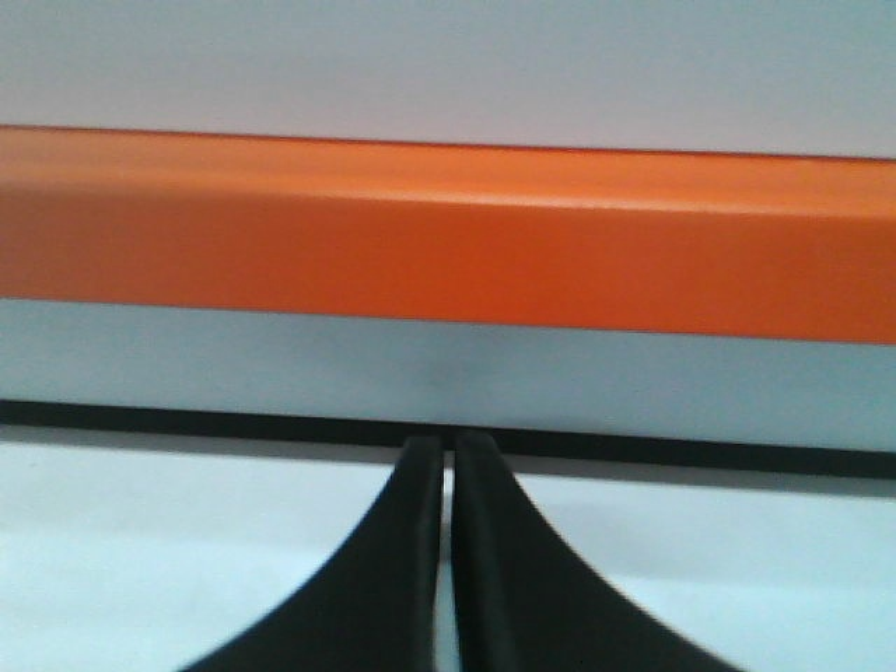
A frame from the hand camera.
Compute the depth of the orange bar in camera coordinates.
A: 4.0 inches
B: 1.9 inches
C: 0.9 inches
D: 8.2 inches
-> A
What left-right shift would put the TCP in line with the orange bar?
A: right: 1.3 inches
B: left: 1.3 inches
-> A
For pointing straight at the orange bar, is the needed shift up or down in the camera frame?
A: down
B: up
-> B
